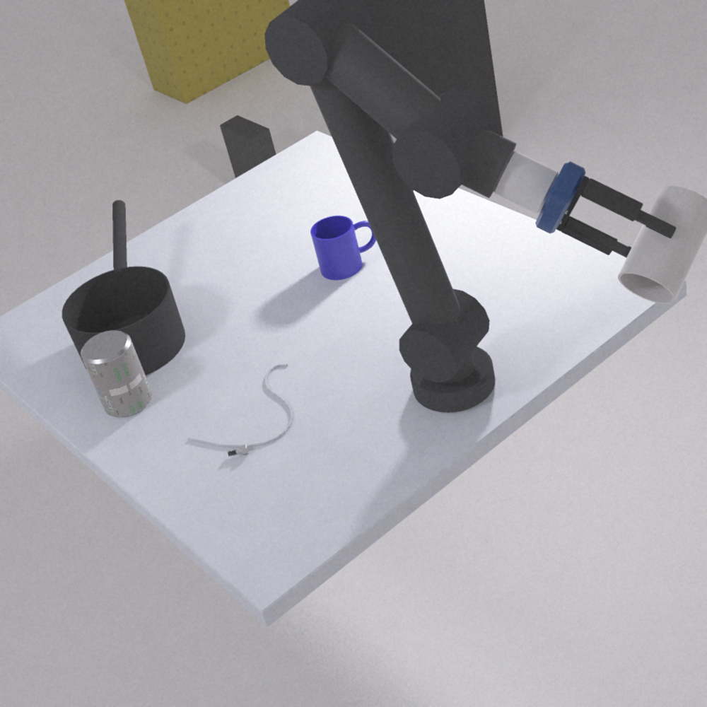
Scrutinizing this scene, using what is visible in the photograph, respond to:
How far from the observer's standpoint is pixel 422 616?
2.455 metres

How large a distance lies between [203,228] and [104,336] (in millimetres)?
453

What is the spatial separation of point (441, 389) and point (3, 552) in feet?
5.217

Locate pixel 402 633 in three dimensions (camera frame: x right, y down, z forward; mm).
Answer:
(98, 560, 2432)

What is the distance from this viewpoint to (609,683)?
224.9cm

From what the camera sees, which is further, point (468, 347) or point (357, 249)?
point (357, 249)

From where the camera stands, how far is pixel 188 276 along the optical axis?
2.039 m

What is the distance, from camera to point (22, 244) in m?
3.959

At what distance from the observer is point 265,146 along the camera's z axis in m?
3.698

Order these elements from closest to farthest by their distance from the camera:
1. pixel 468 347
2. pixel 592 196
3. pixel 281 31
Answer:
pixel 592 196 → pixel 281 31 → pixel 468 347

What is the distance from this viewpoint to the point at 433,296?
1563mm

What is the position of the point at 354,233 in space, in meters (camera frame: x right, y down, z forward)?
(0.002, -0.189, 1.922)

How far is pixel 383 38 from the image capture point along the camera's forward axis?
3892 mm

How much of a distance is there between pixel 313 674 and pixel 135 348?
2.957ft

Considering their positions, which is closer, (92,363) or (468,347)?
(468,347)

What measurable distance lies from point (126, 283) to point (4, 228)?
230.0 centimetres

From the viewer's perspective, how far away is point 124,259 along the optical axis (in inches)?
76.38
